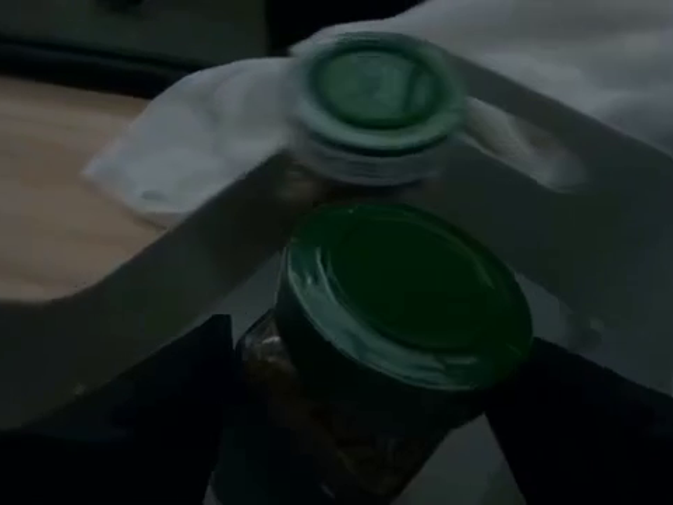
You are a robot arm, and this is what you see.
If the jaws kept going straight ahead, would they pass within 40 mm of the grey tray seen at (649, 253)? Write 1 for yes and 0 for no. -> 0
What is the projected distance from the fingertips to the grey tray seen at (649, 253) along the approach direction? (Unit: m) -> 0.047 m forward.
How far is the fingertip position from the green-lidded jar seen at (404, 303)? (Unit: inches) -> 1.4 in from the fingertips.
